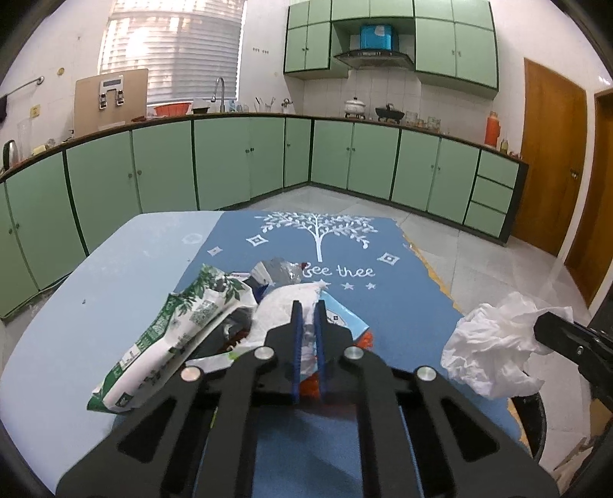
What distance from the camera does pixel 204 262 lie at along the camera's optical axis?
0.939 feet

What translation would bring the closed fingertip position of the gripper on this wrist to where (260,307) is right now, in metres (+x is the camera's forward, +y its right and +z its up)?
(0.021, -0.032, -0.003)

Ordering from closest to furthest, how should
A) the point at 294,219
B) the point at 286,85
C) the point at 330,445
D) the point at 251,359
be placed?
the point at 251,359
the point at 330,445
the point at 294,219
the point at 286,85

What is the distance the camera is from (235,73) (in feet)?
5.88

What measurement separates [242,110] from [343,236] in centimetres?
233.6

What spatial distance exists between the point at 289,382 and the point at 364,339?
0.11m

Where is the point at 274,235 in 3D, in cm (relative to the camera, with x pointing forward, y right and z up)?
(35.7, -5.2, 2.4)

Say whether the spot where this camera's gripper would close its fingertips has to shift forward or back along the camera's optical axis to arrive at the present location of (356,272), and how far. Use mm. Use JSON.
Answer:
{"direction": "forward", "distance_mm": 156}

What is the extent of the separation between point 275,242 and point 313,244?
0.06 m

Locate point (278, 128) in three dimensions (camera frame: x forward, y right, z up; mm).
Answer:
(1895, -269, 1100)

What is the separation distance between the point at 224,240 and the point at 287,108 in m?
2.79

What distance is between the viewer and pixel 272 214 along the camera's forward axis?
422 millimetres

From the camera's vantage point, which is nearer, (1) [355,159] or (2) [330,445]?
(2) [330,445]

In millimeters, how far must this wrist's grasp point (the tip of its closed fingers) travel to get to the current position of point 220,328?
57

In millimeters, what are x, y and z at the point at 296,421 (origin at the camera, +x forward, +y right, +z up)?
(129, -8, -114)

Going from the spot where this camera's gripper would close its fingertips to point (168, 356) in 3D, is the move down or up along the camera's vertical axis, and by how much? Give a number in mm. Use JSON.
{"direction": "down", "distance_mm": 27}

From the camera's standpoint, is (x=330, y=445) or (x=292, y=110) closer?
(x=330, y=445)

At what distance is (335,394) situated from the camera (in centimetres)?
6.6

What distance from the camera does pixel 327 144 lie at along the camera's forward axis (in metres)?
2.26

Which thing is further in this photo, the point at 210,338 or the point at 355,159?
the point at 355,159

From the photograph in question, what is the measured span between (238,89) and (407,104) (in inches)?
70.67

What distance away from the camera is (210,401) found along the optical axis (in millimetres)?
61

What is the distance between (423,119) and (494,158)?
2.514 feet

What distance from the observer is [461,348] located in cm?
11.4

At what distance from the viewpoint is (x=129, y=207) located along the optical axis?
1.11 m

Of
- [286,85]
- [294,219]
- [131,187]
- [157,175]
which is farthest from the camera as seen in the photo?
[286,85]

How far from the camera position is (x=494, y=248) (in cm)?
153.9
